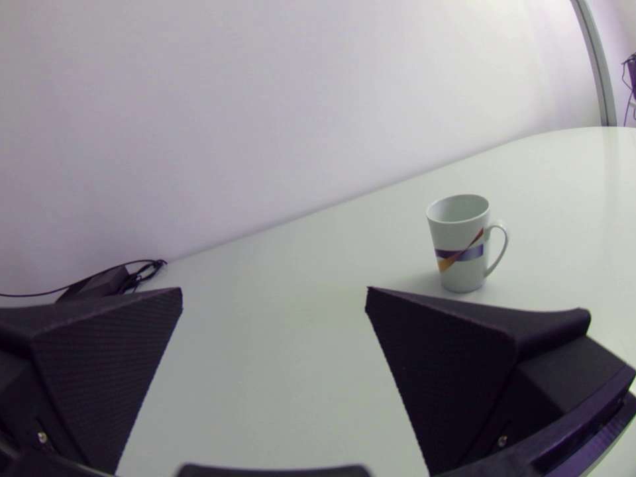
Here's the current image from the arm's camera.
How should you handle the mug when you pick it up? Grip it gently but firmly and keep it upright in case there is something inside.
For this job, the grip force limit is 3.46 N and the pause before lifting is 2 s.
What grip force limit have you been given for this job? 3.46 N
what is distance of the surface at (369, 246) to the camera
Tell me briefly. About 52.9 centimeters from the camera.
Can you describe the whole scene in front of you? A white mug with a purple and orange design stands on a pale, smooth table, with a light wall or panel behind it. My two dark gripper fingers reach in from the left and right at the bottom of the view. A black box-like item with a dark cable lies by the back edge on the left.
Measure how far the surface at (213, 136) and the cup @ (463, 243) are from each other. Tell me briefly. The distance is about 61.7 centimeters.
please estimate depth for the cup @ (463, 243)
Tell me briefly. It's roughly 30.6 centimeters from the lens.
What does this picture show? It shows a view past my open gripper fingers of a patterned mug on a light tabletop, with a black item and cable farther back.
